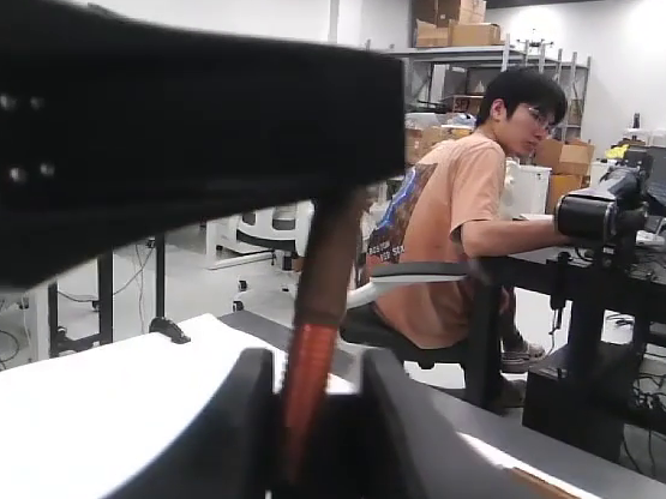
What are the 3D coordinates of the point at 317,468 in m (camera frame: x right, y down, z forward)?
(-0.003, 0.037, 0.102)

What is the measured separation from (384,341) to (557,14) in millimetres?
4708

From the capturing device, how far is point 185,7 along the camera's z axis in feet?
13.59

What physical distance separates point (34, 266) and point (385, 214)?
1.51 metres

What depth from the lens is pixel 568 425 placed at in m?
1.55

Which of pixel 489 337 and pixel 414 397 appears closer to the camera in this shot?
pixel 414 397

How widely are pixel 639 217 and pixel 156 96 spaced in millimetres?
1263

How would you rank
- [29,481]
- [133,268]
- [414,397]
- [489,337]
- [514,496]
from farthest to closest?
[133,268]
[489,337]
[29,481]
[414,397]
[514,496]

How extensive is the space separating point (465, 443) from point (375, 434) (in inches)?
0.71

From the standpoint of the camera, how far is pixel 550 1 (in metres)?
5.27

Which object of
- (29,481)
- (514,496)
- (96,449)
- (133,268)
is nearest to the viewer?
(514,496)

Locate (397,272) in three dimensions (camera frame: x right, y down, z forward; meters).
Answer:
(0.161, 0.058, 1.470)

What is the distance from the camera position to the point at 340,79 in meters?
0.10

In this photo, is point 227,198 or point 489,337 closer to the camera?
point 227,198

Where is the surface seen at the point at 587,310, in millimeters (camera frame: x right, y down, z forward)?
(654, 155, 1551)

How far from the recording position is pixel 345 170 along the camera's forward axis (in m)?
0.11

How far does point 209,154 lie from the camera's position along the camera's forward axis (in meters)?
0.11

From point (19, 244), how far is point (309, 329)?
2.02 inches

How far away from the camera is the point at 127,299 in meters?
2.80

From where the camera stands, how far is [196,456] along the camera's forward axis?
7.8 cm

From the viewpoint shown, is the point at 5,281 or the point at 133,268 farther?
the point at 133,268

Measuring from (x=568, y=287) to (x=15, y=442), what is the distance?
1090 millimetres

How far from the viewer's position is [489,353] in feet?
4.87
